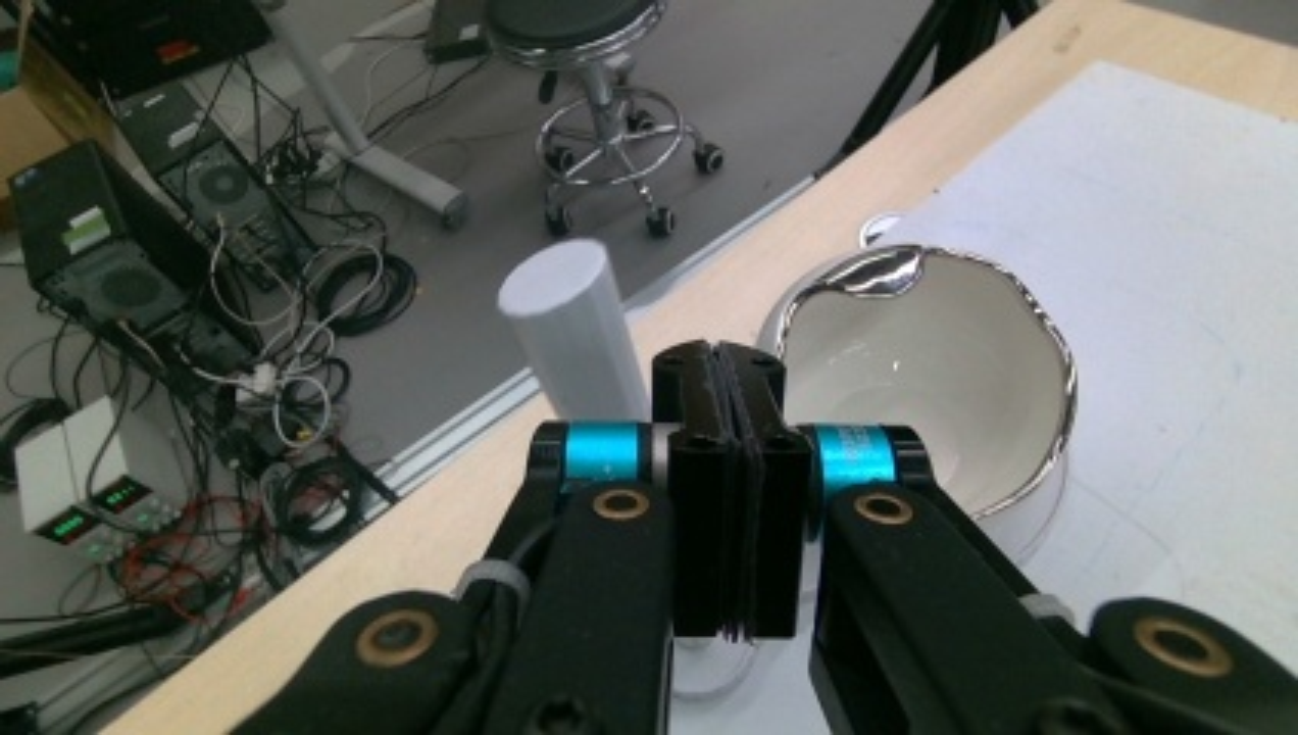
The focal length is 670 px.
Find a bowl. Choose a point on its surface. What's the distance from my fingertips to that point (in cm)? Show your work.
Where the fingertips would meet: pixel (705, 411), depth ~ 11.4 cm
Bowl: pixel (919, 381), depth ~ 33.6 cm
Ahead = object depth - fingertip depth = 33.6 - 11.4 = 22.2 cm
Right of the fingertips ~ 12.7 cm
Down from the fingertips ~ -0.1 cm
Distance = sqrt(ahead**2 + right**2 + down**2) = sqrt(22.2**2 + 12.7**2 + (-0.1)**2) = 25.6 cm
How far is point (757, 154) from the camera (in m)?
1.495
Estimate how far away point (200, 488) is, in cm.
120.9
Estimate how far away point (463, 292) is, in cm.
140.6
